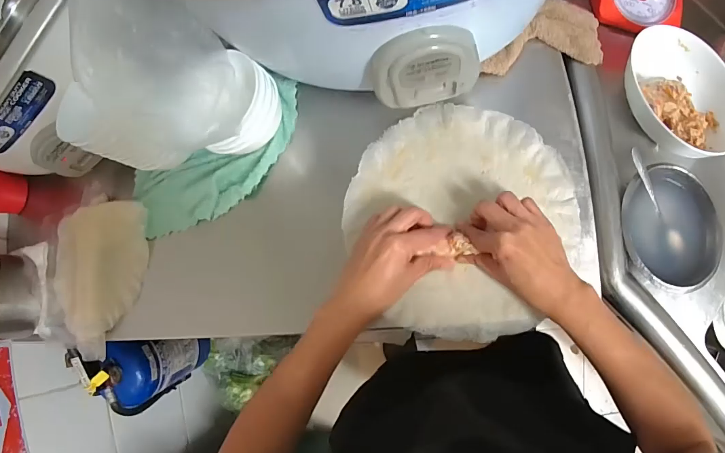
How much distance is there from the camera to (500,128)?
43.8 cm

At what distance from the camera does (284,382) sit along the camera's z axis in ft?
1.13

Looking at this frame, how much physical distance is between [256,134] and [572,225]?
1.157ft

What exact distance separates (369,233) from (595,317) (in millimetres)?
227

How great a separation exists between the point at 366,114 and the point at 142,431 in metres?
0.96

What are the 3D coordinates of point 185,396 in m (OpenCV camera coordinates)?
(-0.550, 0.496, 1.112)

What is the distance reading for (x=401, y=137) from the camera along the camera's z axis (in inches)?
18.16

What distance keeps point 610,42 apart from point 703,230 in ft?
0.94

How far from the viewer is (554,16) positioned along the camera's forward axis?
430 mm

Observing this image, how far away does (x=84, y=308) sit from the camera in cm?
48.1

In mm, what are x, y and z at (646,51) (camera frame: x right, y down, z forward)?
(394, -273, 456)

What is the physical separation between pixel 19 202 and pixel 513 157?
0.84 m

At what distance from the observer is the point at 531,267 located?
34.6 cm

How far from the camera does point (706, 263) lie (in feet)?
1.28

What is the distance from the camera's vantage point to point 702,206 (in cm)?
39.7

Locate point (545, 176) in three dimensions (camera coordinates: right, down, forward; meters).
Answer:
(0.198, -0.060, 0.424)

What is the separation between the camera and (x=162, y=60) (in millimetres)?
339
